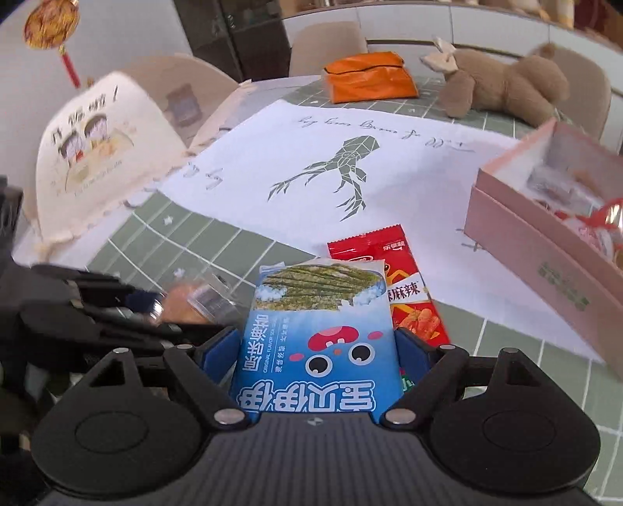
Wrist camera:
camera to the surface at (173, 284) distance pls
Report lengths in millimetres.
I'd estimate 262 mm.
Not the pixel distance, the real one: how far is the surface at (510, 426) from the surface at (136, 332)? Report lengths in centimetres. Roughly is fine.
Around 17 cm.
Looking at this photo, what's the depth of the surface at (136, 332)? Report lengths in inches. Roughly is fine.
About 5 in.
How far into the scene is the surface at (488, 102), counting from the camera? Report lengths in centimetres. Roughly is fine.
Estimated at 34 cm.
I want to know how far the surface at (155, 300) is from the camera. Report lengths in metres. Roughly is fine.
Approximately 0.21 m.
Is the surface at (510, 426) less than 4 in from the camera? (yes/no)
yes
